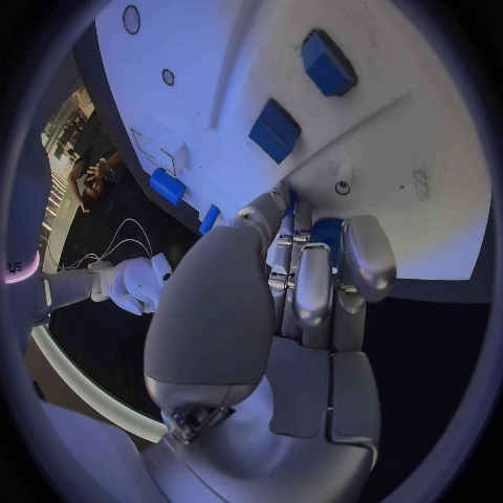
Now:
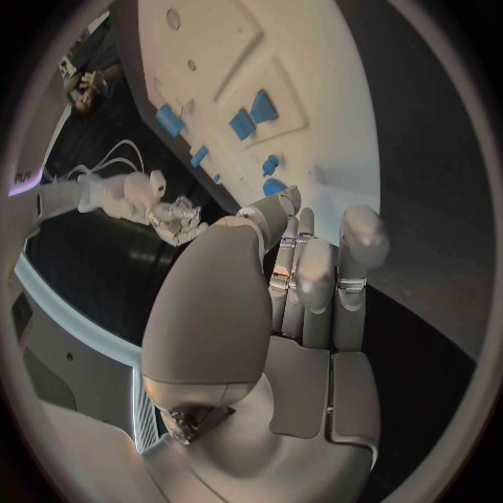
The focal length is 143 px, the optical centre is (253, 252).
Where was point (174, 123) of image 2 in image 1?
[171, 187]
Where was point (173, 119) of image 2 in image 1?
[169, 183]
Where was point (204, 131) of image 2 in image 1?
[210, 184]
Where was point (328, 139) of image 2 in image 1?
[436, 114]
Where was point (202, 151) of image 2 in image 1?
[212, 212]
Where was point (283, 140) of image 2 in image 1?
[351, 143]
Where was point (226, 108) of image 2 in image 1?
[236, 124]
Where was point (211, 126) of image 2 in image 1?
[216, 172]
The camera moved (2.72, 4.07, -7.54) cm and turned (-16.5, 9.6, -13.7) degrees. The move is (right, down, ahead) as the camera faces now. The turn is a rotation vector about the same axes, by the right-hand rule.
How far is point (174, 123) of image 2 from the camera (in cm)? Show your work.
Match in image 1: (171, 187)
Lens distortion: too large to triangulate
Depth by eye ≈ 22.0 cm
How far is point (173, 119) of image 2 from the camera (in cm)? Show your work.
Match in image 1: (169, 183)
Lens distortion: too large to triangulate
Depth by eye ≈ 21.6 cm
